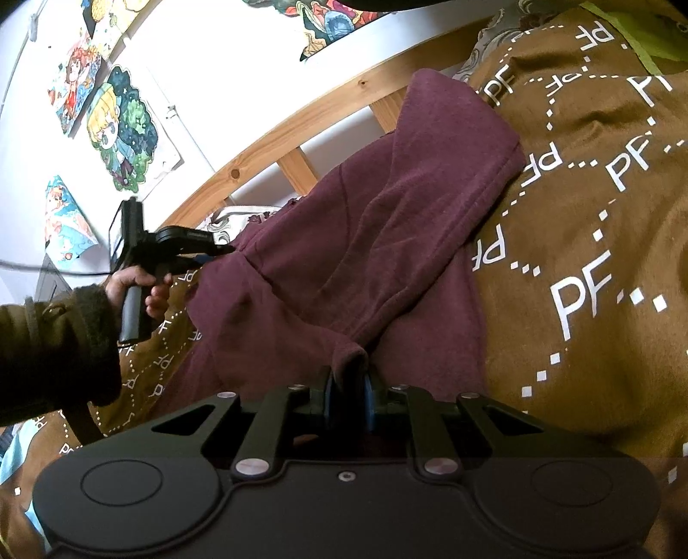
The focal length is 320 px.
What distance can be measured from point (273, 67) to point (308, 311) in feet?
1.623

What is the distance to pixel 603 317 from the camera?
88mm

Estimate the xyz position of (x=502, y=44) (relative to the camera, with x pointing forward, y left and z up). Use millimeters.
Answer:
(191, -135, 218)

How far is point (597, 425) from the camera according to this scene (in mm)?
72

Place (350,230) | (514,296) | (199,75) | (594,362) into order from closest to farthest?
1. (594,362)
2. (514,296)
3. (350,230)
4. (199,75)

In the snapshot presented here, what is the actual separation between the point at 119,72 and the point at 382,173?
2.517 ft

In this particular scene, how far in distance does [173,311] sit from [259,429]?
0.478 meters

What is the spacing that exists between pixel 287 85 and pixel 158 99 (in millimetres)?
324

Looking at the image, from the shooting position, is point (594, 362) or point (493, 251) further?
point (493, 251)

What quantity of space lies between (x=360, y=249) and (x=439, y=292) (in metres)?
0.102

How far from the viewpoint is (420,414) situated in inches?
3.04

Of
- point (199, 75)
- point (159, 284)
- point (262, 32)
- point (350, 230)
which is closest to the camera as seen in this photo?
point (350, 230)

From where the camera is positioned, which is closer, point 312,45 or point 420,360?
point 420,360

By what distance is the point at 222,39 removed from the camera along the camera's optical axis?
0.445m

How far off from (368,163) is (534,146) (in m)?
0.161

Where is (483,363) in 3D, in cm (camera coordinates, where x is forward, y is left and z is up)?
(12.9, -5.9, -2.9)

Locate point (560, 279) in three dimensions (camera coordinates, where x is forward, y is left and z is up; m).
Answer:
(0.116, -0.091, 0.007)

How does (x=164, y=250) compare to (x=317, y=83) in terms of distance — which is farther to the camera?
(x=317, y=83)

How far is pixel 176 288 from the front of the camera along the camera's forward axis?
49.9 cm

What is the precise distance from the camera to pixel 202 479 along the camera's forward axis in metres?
0.048

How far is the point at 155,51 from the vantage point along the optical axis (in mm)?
461

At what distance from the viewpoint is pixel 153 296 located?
339 mm

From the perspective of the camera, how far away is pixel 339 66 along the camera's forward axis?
1.501 feet
